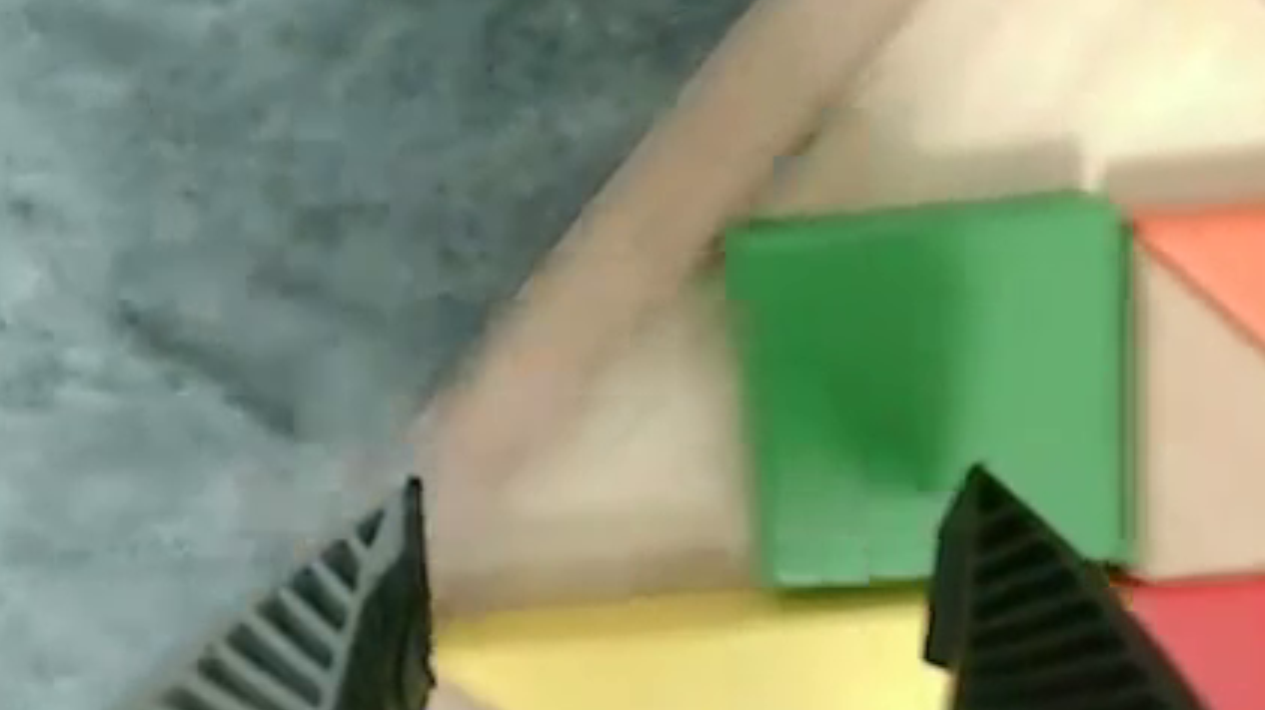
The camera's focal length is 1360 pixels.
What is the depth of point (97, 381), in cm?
11.6
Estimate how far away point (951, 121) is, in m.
0.12
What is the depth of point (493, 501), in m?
0.13
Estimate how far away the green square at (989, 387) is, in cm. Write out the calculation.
Real size ≈ 3.4 cm
Endpoints: (742, 410), (1134, 374)
Apparent size = √((1134 − 742)² + (410 − 374)²) = 394 px
Depth = focal length × real size / apparent size = 1360 × 3.4 / 394 = 11.7 cm
